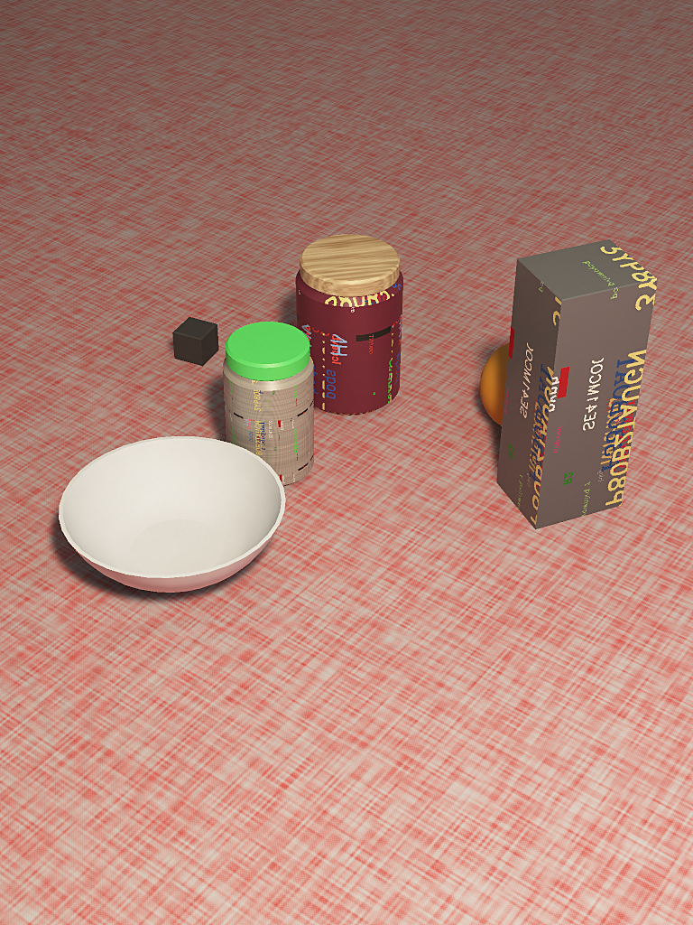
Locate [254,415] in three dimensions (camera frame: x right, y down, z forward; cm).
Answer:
(-6.8, -3.4, 104.2)

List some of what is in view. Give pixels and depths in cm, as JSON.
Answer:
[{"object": "bowl", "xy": [172, 512], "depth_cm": 105.6}, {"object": "box", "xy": [573, 380], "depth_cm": 97.8}]

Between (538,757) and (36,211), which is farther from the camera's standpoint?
(36,211)

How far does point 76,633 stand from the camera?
0.960m

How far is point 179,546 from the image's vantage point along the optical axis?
3.369 feet

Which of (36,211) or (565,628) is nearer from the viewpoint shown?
(565,628)

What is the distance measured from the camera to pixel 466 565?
1020mm

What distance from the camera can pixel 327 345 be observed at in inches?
44.24

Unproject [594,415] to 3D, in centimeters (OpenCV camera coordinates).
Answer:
(17.7, -3.4, 100.6)

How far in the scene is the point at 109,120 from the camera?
5.359 ft

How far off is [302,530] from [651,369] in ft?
1.218

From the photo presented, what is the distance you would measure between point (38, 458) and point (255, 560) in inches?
8.48

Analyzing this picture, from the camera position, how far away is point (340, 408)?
45.53 inches

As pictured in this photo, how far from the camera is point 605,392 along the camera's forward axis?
3.272 feet

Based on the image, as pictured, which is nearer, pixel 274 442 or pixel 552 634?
pixel 552 634

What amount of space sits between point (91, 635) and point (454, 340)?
0.464 metres

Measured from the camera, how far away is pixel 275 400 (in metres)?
1.033

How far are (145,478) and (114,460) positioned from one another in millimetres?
28
